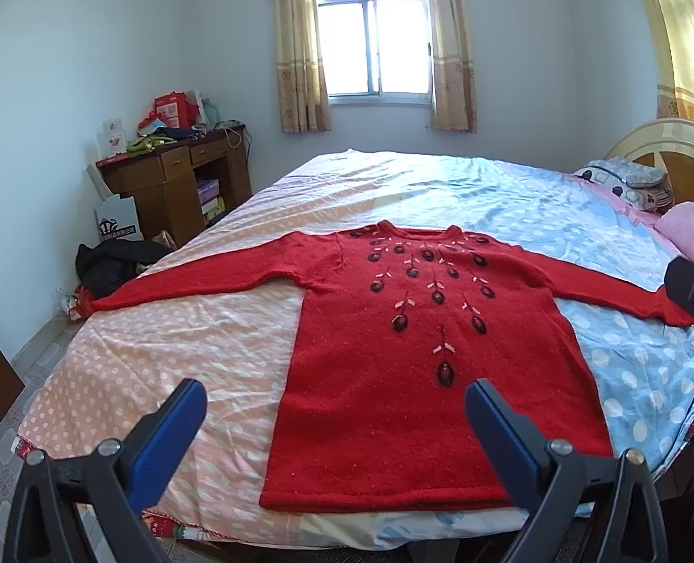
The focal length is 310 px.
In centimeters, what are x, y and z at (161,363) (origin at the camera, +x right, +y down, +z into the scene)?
(-21.6, 9.4, 30.3)

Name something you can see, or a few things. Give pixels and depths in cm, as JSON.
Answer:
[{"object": "red knitted sweater", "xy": [393, 352], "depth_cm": 33.4}, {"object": "cluttered wooden desk", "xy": [175, 181], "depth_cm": 155.0}, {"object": "bed", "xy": [181, 352], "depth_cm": 32.2}]

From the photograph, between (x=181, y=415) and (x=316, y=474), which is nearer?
(x=181, y=415)

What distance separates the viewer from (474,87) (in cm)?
177.9

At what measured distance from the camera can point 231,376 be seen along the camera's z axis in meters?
0.30

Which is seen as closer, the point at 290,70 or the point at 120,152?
the point at 120,152

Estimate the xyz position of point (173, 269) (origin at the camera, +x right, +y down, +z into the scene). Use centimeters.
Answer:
(-30.4, -2.3, 48.1)

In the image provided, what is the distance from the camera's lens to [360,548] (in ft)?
0.62

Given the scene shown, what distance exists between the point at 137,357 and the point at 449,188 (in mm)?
902

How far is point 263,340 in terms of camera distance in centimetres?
34.9

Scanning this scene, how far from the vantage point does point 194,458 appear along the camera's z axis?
0.23m

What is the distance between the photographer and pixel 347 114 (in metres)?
2.14

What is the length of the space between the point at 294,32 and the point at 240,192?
138.9 centimetres

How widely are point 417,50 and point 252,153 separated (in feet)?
5.28

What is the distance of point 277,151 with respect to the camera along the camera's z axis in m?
2.35

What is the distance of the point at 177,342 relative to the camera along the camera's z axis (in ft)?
1.10

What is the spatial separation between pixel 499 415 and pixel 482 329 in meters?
0.30

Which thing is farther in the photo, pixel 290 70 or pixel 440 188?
pixel 290 70
